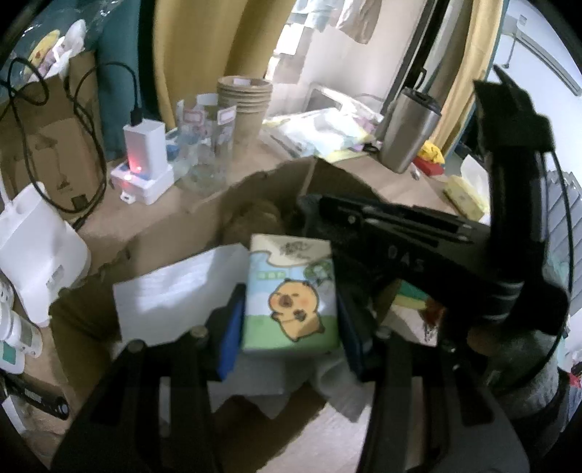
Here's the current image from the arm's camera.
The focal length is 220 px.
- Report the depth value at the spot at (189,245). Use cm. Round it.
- 14 cm
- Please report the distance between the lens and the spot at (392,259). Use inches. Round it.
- 3 in
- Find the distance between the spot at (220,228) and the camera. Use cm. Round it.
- 16 cm
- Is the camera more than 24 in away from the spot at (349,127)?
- no
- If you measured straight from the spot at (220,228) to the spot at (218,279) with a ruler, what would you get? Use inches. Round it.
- 2 in
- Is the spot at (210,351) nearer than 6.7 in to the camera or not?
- yes
